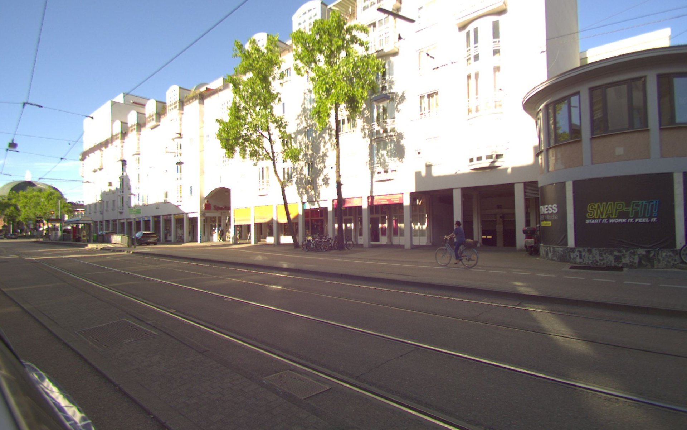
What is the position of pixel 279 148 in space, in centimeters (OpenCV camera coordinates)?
(-507, -541, 3066)

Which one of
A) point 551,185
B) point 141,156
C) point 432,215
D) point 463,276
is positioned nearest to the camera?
point 463,276

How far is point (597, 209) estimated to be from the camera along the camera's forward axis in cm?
1216

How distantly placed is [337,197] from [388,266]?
1349 cm

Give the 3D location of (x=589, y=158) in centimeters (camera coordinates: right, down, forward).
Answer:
(867, -186, 1232)

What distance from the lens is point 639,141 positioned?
11421mm

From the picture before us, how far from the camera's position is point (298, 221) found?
29085 millimetres

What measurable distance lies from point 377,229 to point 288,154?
8.71m

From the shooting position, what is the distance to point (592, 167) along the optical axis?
40.2 ft

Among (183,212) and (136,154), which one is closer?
(183,212)

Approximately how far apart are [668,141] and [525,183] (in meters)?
7.09

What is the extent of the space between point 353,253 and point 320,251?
2602 millimetres

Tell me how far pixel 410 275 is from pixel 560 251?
7.05 metres

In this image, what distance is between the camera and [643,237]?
1131 cm

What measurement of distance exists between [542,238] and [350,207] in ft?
54.3

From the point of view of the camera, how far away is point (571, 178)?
1287cm

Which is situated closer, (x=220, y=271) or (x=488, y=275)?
(x=488, y=275)

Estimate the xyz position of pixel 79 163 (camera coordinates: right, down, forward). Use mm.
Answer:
(-51364, -9710, 71058)

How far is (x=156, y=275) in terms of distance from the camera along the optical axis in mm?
12745

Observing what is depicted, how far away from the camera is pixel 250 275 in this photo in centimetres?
1211

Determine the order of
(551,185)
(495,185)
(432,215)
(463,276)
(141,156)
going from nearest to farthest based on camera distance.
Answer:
(463,276), (551,185), (495,185), (432,215), (141,156)

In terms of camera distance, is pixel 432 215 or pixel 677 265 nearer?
pixel 677 265

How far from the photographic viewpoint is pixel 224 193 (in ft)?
139
